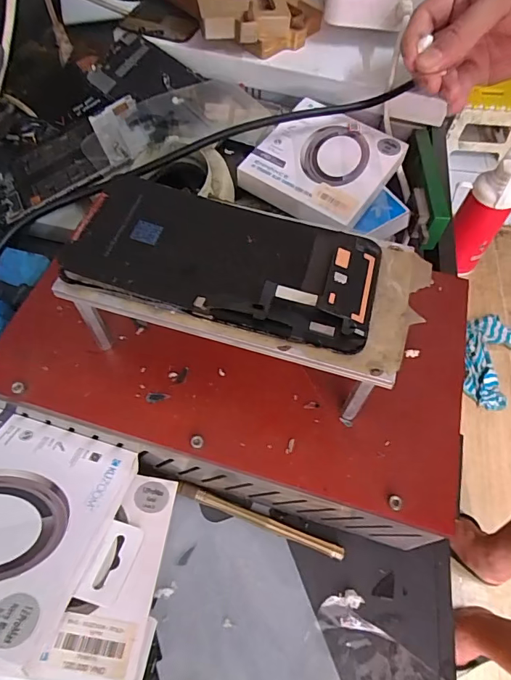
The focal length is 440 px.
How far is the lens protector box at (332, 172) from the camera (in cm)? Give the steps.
Opposite edges: (265, 138), (378, 194)
Real size ≈ 10.7 cm
Apparent size = sqrt((378 - 265)^2 + (194 - 138)^2) = 126 px
Depth = focal length * real size / apparent size = 440 * 10.7 / 126 = 37.4 cm
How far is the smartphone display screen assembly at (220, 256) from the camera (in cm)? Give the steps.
Opposite edges: (81, 230), (372, 308)
Real size ≈ 14.4 cm
Apparent size = sqrt((372 - 81)^2 + (308 - 230)^2) = 301 px
Depth = focal length * real size / apparent size = 440 * 14.4 / 301 = 21.0 cm
